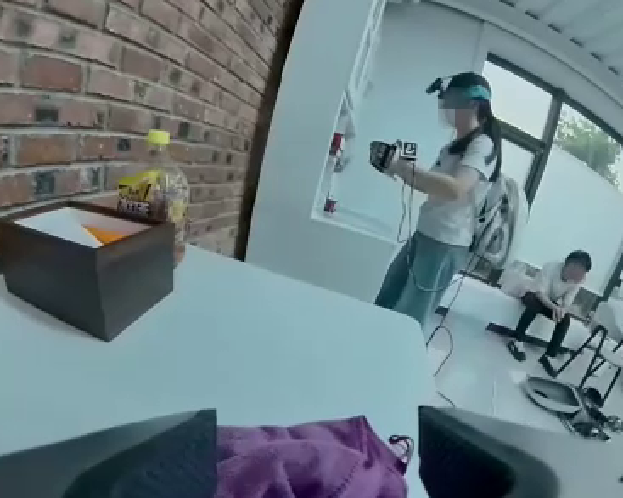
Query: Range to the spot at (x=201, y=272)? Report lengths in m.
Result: Around 0.394 metres
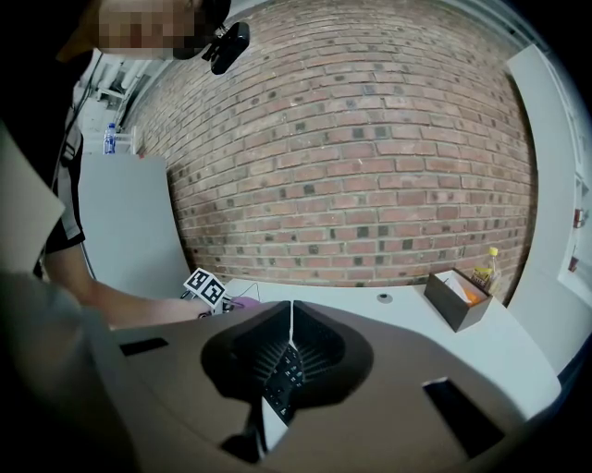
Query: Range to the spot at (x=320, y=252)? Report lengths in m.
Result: Around 0.548 metres
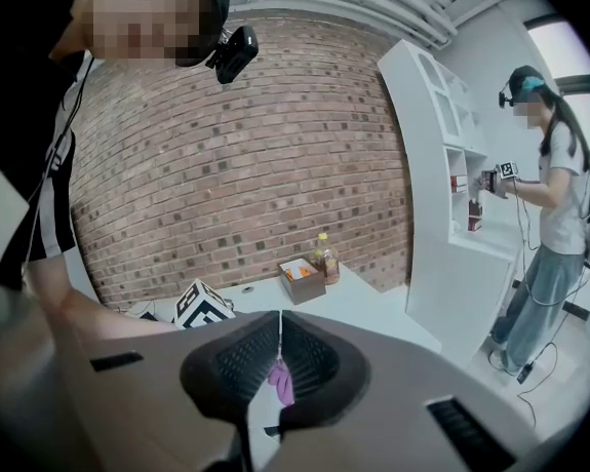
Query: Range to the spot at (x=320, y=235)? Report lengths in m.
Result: Around 0.593 metres
